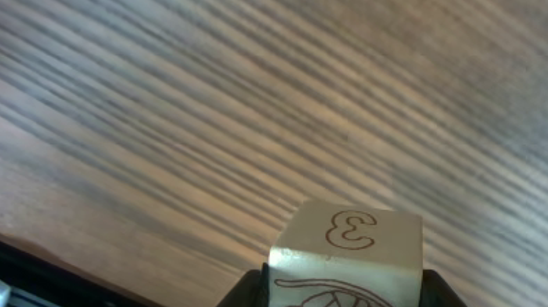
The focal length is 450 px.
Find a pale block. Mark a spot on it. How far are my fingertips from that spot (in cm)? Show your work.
Where the fingertips would meet: at (342, 291), depth ≈ 9.5 cm
Pale block: at (345, 252), depth ≈ 8.6 cm
Forward = object depth - fingertip depth = 8.6 - 9.5 = -0.9 cm
Right of the fingertips ≈ 0.1 cm
Down from the fingertips ≈ -1.1 cm
Distance = √(forward² + right² + down²) = √((-0.9)² + 0.1² + (-1.1)²) = 1.4 cm
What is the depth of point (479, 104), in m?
0.137
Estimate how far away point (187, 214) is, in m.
0.201
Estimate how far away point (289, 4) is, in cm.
12.7
